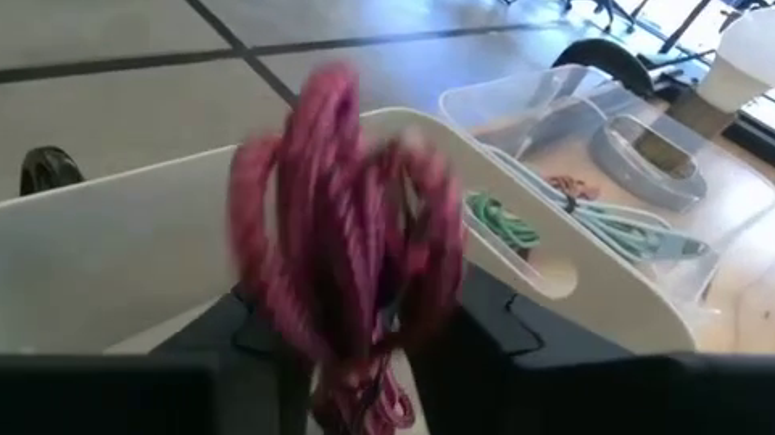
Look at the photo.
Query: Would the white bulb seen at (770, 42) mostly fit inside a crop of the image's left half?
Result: no
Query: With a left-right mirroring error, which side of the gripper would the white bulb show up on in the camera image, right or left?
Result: left
